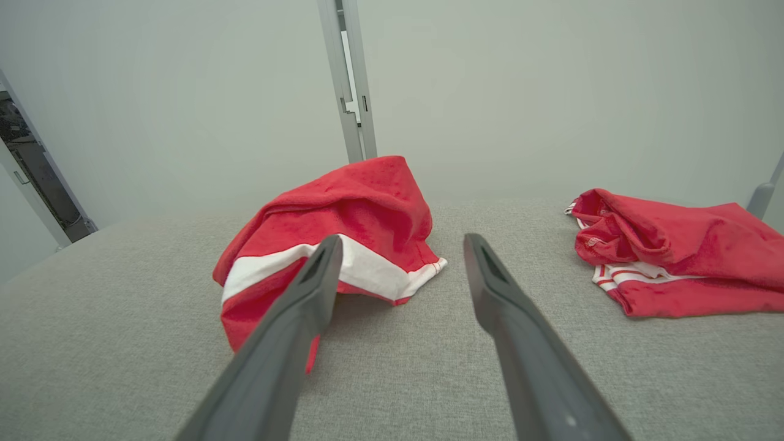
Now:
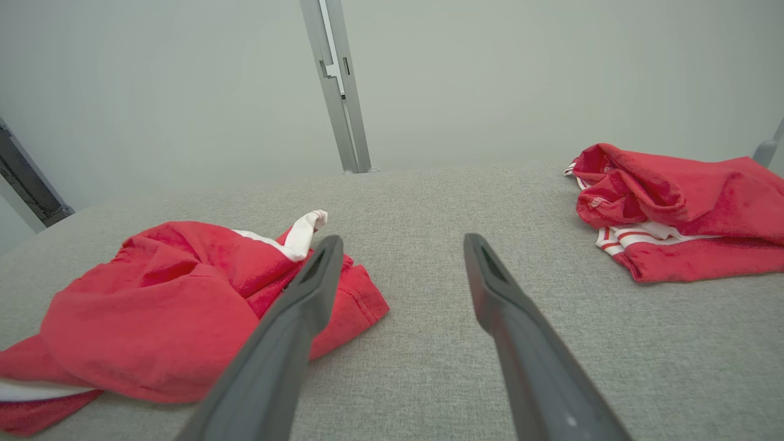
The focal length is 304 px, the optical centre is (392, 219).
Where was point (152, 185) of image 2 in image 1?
[172, 204]
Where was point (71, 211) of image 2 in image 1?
[92, 224]
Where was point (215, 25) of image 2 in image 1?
[246, 62]
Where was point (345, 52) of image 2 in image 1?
[364, 91]
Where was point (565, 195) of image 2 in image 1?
[565, 233]
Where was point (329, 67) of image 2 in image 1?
[349, 104]
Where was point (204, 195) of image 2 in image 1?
[229, 218]
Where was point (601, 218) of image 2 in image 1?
[596, 256]
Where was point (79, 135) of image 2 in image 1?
[108, 154]
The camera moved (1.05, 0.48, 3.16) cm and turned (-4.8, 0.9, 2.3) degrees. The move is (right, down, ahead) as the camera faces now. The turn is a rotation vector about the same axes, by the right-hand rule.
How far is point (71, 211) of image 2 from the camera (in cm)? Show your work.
Match in image 1: (92, 224)
Lens distortion: too large to triangulate
Estimated depth ≈ 98.8 cm
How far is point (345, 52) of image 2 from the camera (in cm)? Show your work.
Match in image 1: (364, 91)
Lens distortion: small
With the camera's turn undone = (364, 91) rotated by (4.8, -0.9, -2.3) degrees = (352, 61)
Disparity in y = 61 − 52 = 9 px, too small to triangulate
Estimated depth ≈ 65.0 cm
